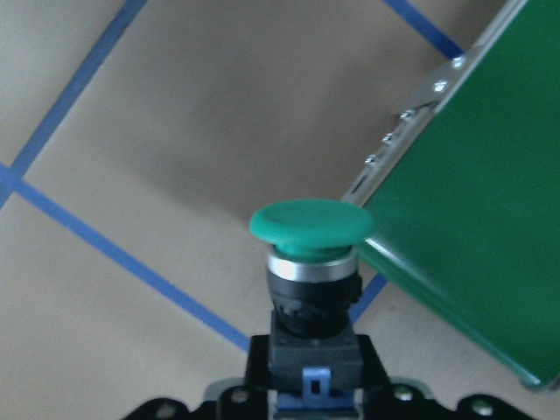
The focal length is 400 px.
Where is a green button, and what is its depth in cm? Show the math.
Location: (310, 231)
Edges: (251, 231), (373, 231)
Size in pixels = 373 − 251 = 122 px
Physical size ≈ 4.1 cm
Distance from the camera = focal length × physical size ÷ size in pixels = 400 × 4.1 ÷ 122 = 13.4 cm
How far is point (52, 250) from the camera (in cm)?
27.3
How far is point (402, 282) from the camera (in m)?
0.220
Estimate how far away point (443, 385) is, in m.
0.303
